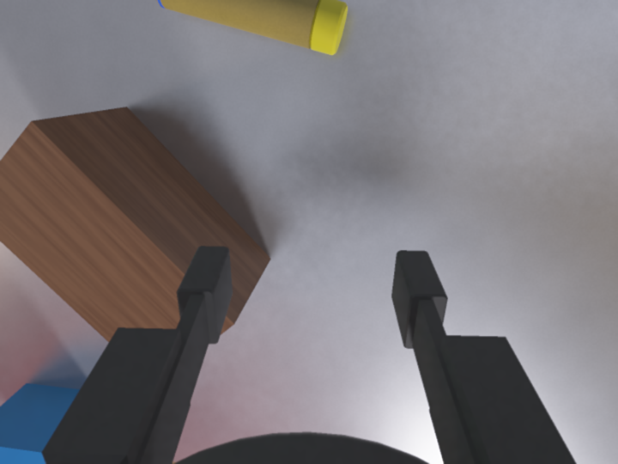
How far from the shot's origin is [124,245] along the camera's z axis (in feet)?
0.52

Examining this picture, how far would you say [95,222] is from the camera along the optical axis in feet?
0.52

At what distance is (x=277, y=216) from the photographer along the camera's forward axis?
212mm

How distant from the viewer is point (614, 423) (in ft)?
0.73

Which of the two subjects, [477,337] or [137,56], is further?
[137,56]

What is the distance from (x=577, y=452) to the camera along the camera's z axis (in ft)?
0.76

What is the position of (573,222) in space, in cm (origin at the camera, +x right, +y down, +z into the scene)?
(11.3, -0.4, 19.4)

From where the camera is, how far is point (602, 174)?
7.31 inches

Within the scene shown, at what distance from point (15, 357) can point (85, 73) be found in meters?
0.17

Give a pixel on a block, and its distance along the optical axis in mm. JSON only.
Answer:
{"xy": [115, 220], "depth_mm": 156}

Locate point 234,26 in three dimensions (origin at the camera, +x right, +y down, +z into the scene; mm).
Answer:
(-29, -79, 174)

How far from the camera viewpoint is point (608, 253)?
19.6cm

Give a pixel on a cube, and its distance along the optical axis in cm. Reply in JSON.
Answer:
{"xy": [31, 421], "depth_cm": 24.1}

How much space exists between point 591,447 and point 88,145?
27.2 cm

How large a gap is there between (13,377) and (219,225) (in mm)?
177

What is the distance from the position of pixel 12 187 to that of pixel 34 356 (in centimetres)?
14.7

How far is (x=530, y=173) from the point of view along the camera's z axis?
190mm

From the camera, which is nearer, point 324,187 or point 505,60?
point 505,60

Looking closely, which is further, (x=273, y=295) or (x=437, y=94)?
(x=273, y=295)
